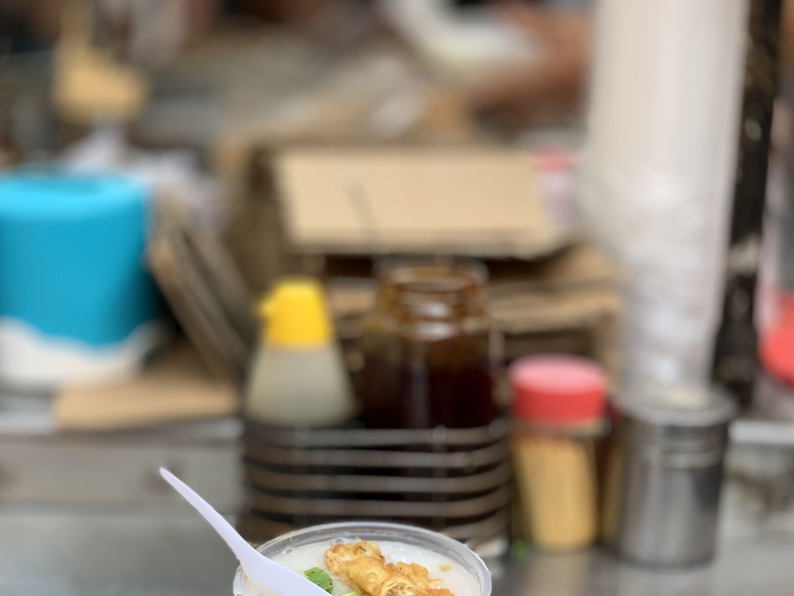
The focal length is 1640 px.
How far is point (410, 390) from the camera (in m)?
0.96
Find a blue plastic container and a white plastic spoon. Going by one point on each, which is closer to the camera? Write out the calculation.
Blue plastic container: at (58, 279), depth ≈ 105.5 cm
White plastic spoon: at (249, 554), depth ≈ 79.9 cm
Compare the depths: 79.9 < 105.5
Closer to the camera: white plastic spoon
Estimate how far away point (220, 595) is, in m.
0.95
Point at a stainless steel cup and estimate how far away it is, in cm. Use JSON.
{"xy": [665, 473], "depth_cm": 95.9}
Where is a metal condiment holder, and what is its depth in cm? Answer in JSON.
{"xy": [379, 479], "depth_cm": 95.7}
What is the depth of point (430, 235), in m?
1.07
